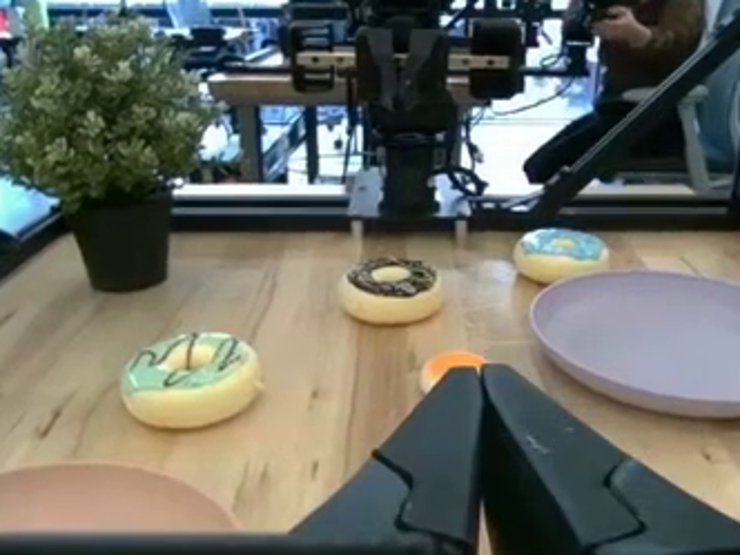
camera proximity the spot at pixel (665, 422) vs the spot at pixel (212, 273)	spot at pixel (665, 422)
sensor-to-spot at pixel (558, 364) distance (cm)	46.0
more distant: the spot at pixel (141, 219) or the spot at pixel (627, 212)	spot at pixel (627, 212)
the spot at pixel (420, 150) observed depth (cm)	72.2
